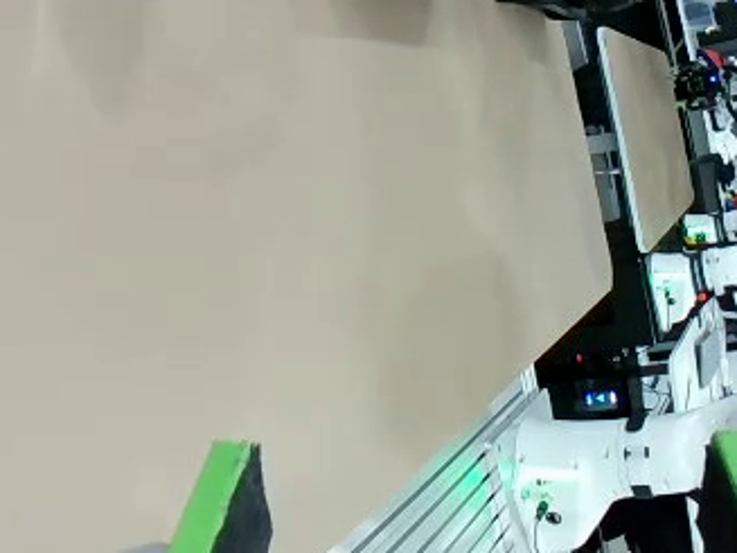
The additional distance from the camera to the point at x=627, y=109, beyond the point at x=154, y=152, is 168.4 centimeters.
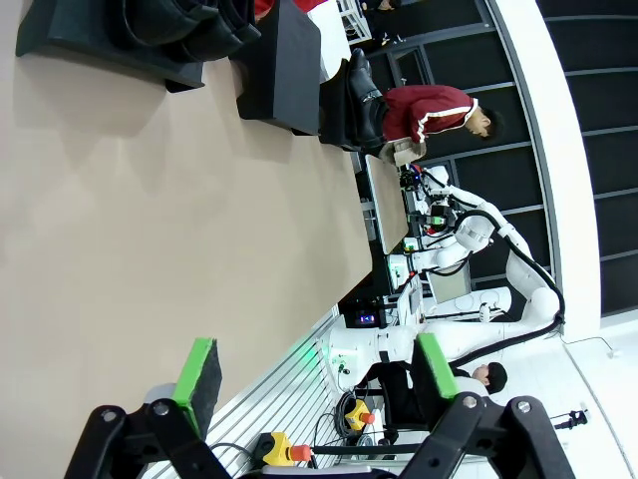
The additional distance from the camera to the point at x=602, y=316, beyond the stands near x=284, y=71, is 313.0 centimeters.
